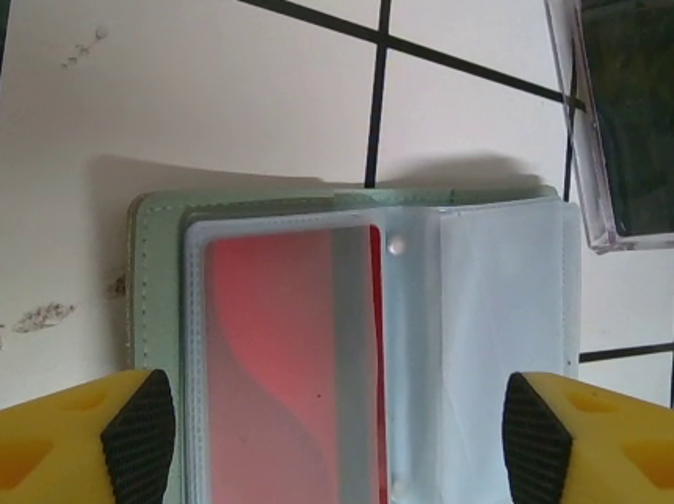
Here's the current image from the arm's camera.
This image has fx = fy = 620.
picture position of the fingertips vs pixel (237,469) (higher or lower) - Higher.
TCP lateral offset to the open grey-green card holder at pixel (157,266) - 41 millimetres left.
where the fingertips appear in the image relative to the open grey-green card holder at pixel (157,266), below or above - Below.
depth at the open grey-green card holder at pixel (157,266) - 140 millimetres.
